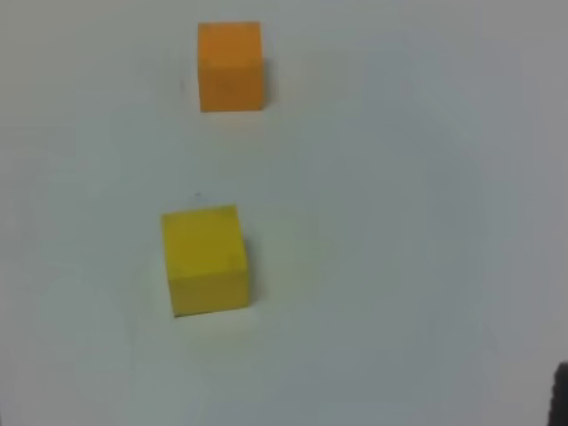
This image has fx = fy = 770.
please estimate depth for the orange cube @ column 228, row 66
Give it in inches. 18.5 inches
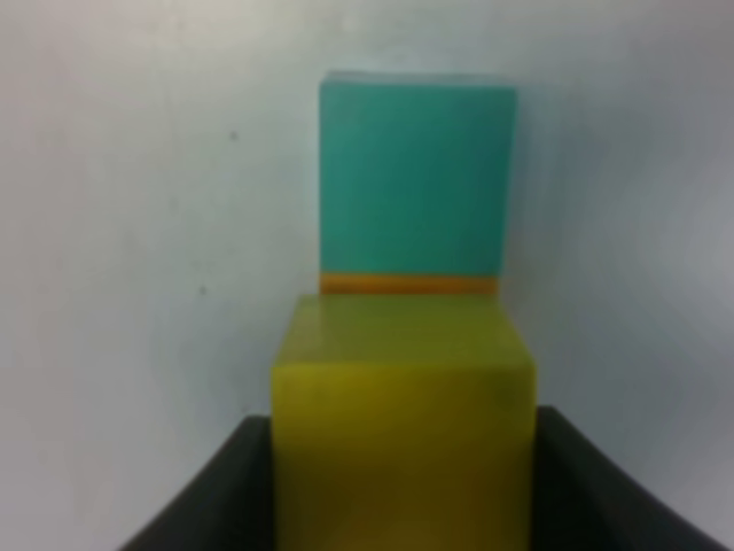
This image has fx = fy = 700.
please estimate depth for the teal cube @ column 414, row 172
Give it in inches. 6.4 inches
